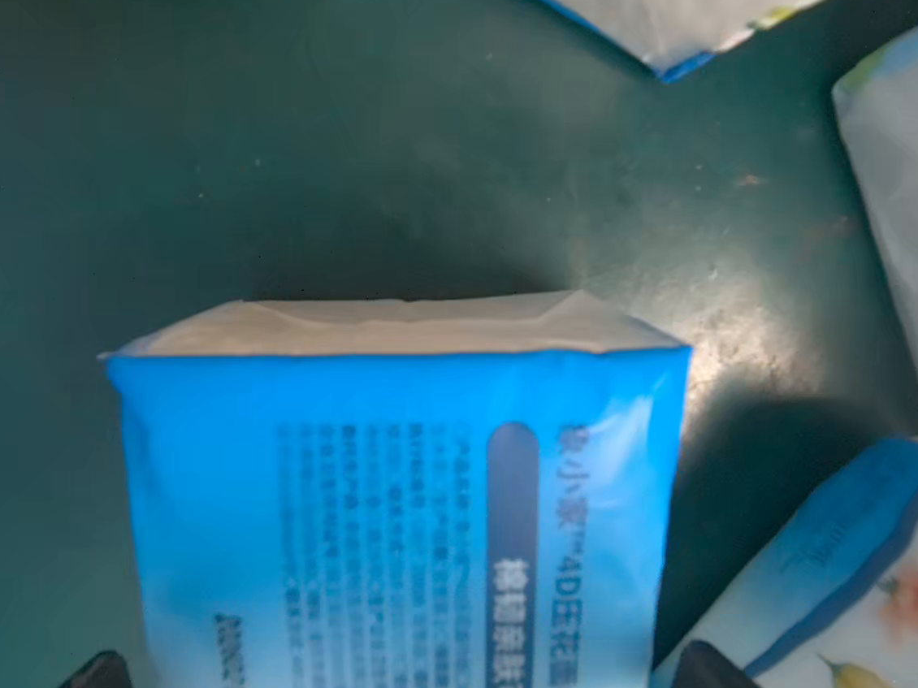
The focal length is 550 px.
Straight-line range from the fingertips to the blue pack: 2.6 cm.
